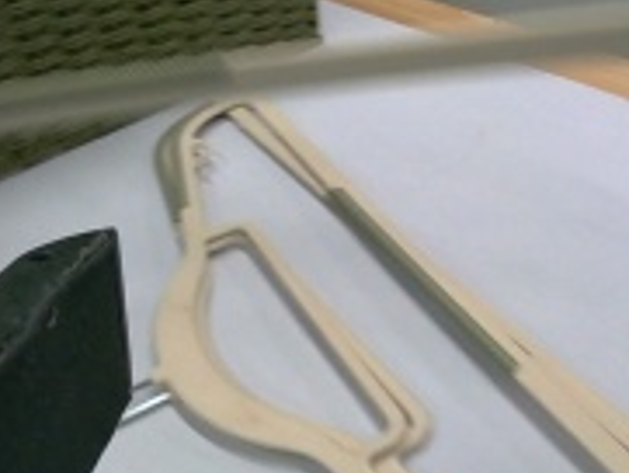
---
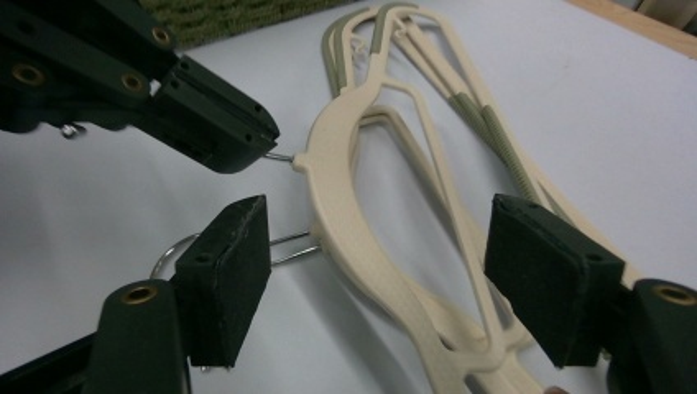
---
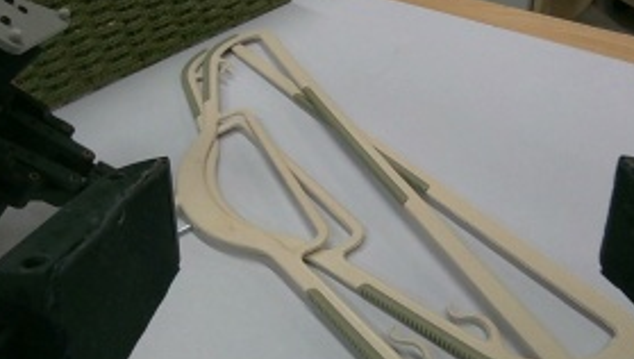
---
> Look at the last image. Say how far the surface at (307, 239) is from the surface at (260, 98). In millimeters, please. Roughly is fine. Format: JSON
{"value_mm": 160}
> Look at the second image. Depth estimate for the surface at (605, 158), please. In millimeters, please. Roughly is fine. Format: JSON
{"value_mm": 218}
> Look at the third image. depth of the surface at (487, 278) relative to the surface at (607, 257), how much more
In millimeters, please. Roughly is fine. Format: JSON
{"value_mm": 163}
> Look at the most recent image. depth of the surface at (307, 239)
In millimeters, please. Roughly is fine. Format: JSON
{"value_mm": 288}
